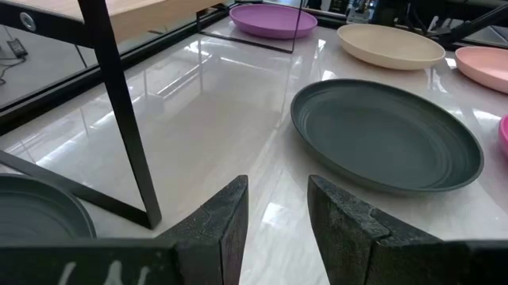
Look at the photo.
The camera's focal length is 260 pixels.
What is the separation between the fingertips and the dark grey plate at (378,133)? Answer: 9.9 inches
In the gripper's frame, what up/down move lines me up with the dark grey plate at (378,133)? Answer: 1.5 inches down
